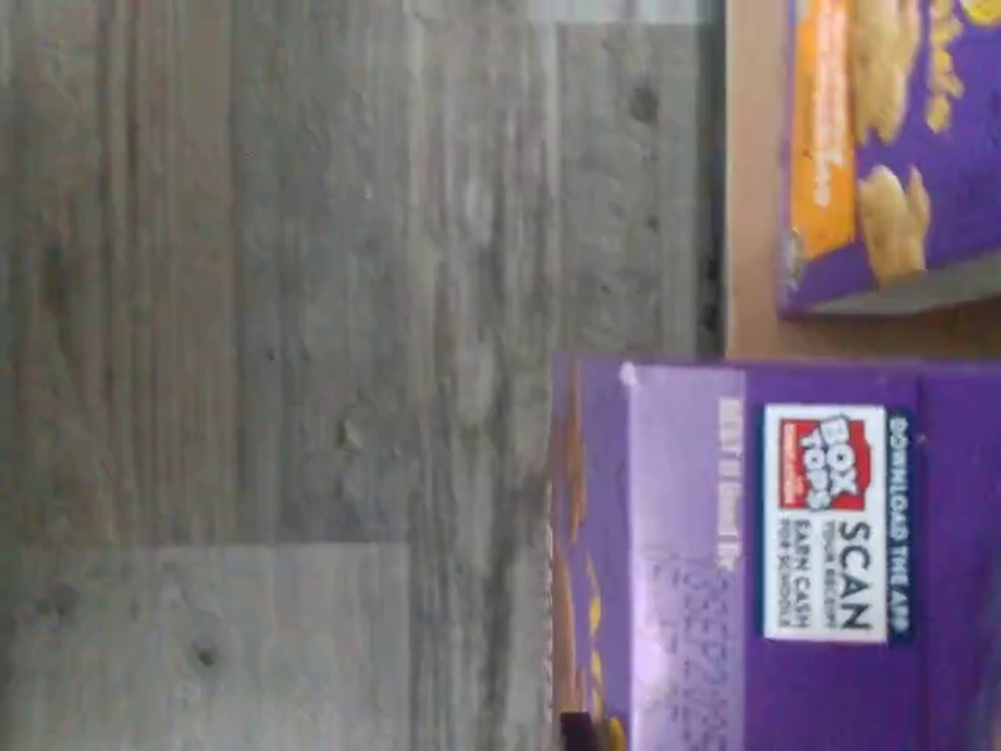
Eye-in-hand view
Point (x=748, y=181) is 3 inches above the floor.
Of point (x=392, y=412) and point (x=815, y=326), point (x=392, y=412) is lower.
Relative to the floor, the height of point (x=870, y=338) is 3 inches.
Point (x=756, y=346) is 3 inches above the floor.
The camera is 18 inches above the floor.
